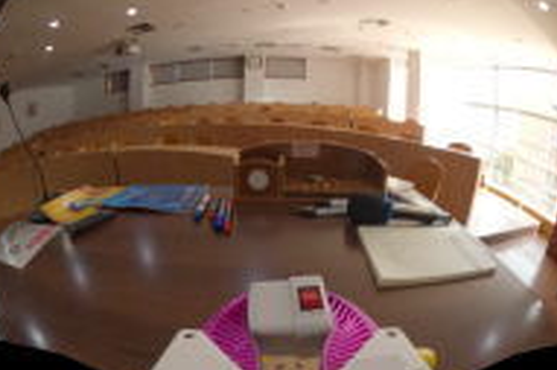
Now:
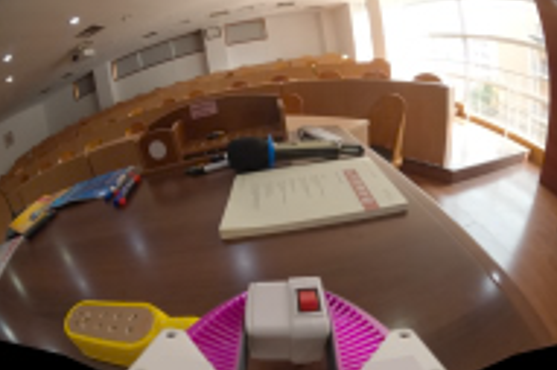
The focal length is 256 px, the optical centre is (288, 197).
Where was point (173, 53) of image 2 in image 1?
[211, 73]
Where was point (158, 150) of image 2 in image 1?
[259, 180]
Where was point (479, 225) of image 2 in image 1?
hidden
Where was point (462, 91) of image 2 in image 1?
[486, 161]
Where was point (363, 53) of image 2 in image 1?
[395, 111]
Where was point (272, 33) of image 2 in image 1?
[311, 74]
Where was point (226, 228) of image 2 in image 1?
[384, 277]
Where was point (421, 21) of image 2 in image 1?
[456, 87]
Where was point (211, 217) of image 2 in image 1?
[354, 263]
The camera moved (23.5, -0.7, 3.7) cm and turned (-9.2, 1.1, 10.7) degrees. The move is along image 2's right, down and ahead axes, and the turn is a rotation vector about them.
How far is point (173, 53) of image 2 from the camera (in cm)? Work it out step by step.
In image 1: (211, 73)
Lens distortion: too large to triangulate
Depth ≈ 596.3 cm
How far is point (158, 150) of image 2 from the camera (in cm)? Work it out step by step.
In image 1: (259, 180)
Lens distortion: too large to triangulate
Depth ≈ 59.6 cm
